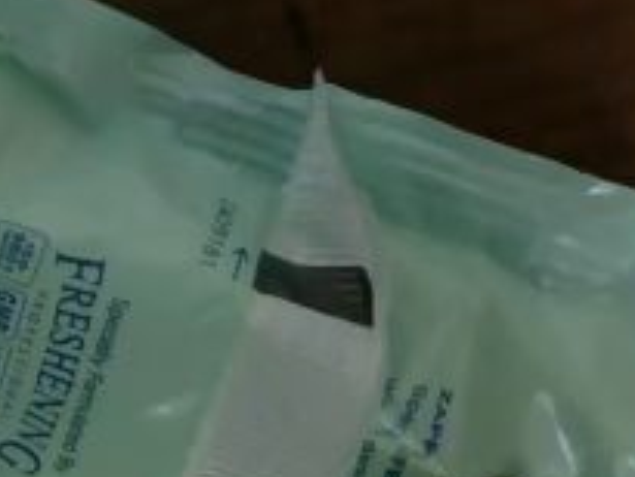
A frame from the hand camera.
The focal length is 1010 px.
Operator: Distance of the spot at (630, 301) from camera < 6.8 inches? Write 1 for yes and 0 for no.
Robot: 1
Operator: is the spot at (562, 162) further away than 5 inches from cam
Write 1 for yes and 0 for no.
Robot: 0
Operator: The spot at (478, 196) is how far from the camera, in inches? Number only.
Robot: 3.4
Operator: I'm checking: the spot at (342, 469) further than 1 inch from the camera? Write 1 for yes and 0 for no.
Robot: 1
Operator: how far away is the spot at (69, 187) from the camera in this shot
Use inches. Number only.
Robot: 3.1
